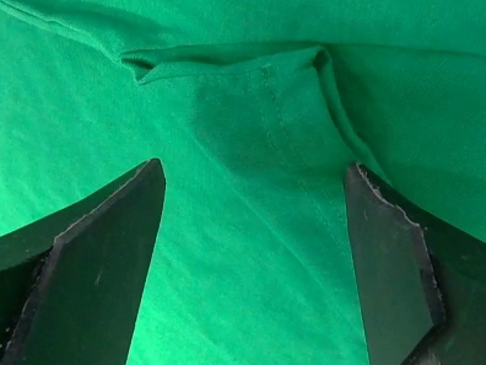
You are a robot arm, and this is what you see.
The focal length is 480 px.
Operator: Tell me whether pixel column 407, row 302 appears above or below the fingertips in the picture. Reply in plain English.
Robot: Pixel column 407, row 302 appears below the fingertips in the picture.
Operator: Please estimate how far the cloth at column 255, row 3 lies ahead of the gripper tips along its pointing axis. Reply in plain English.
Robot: Along where the gripper points, the separation between its tips and the cloth is 1.7 inches.
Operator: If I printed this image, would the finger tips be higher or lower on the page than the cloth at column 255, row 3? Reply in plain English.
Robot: In the image, the finger tips appear lower than the cloth at column 255, row 3.
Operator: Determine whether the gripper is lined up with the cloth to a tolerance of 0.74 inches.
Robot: No
